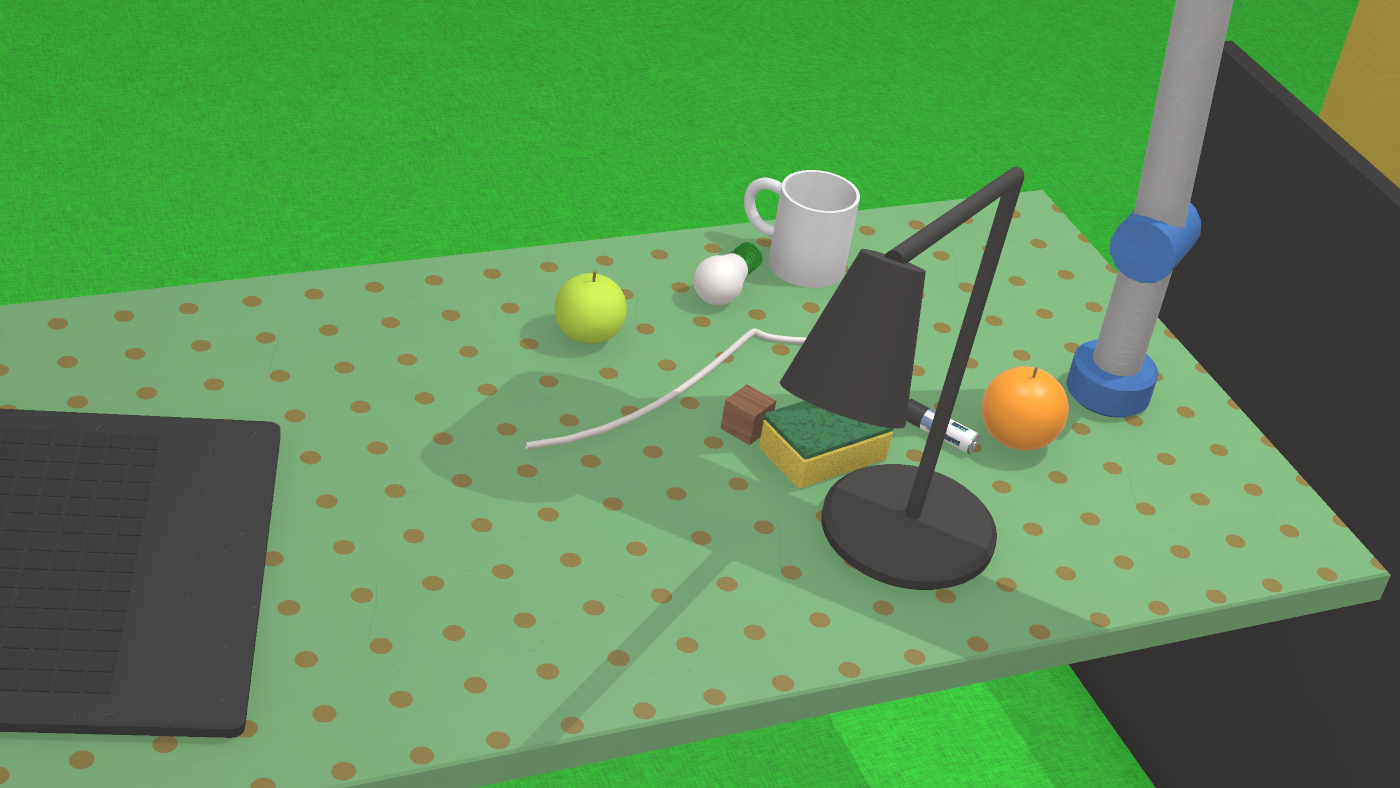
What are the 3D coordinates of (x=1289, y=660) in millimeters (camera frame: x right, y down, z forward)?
(572, 259, 2025)

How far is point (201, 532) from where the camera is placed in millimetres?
1475

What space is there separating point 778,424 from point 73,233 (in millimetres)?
1544

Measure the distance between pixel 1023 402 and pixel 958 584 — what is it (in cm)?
18.3

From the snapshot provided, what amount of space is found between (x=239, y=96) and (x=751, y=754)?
146.8 cm

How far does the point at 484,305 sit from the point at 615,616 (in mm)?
381

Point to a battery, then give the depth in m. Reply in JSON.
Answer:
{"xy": [955, 430], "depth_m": 1.674}

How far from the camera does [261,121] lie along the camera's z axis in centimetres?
312.8

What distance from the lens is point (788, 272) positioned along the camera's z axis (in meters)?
1.84

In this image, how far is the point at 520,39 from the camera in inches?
135.10

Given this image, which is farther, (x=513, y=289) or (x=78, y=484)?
(x=513, y=289)

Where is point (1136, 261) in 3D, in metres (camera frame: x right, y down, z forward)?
(0.347, -0.105, 1.658)

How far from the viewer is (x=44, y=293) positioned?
272.5 centimetres

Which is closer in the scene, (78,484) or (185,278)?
(78,484)

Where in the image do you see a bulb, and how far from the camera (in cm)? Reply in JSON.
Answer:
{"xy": [726, 274], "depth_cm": 177.2}

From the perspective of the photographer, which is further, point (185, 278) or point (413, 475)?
point (185, 278)

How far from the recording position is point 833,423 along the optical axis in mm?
1629

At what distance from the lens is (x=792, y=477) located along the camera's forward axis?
1.62 m

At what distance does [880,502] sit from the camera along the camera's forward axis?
1588 millimetres
